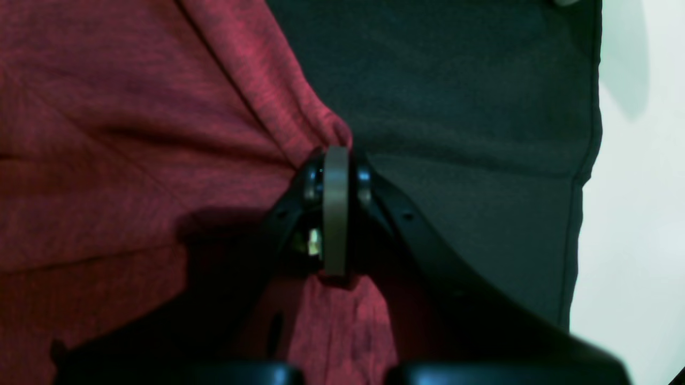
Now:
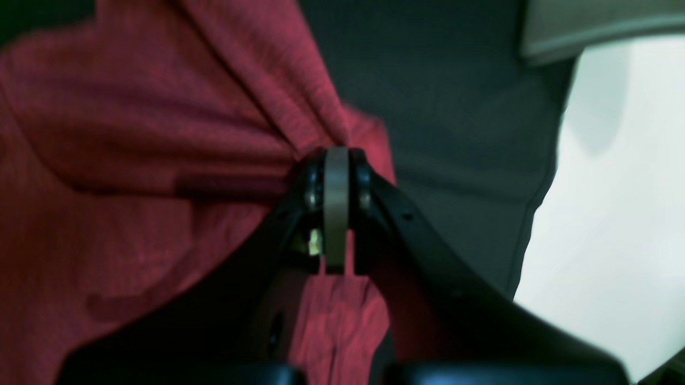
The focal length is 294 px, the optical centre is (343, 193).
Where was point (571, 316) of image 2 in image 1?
[637, 311]
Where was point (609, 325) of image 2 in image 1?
[677, 316]
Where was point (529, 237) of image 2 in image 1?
[580, 220]
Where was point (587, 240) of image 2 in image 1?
[643, 216]
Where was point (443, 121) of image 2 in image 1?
[464, 79]
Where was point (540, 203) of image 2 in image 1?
[588, 177]
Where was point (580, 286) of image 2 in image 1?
[643, 273]
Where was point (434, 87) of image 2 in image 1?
[449, 38]
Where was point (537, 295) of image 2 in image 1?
[598, 290]
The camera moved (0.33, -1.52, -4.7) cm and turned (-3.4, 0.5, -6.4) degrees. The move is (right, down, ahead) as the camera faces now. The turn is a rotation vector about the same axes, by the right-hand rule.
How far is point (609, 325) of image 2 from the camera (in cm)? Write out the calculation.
Match in image 1: (677, 316)
Lens distortion: too large to triangulate
Depth ≈ 36.2 cm
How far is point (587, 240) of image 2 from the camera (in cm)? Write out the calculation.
Match in image 1: (643, 216)
Lens distortion: small
Corrected for the turn = (643, 216) rotated by (3.4, -0.5, 6.4) degrees = (633, 231)
Parallax in x = 633 - 587 = 46 px
Pixels from centre = 633 - 343 = 290 px
Depth = (focal length · move right - pixels from centre · move ahead) / parallax = (294 · 0.33 - 290 · (-4.7)) / 46 = (97.02 - (-1363)) / 46 = 1460.02 / 46 = 31.7 cm
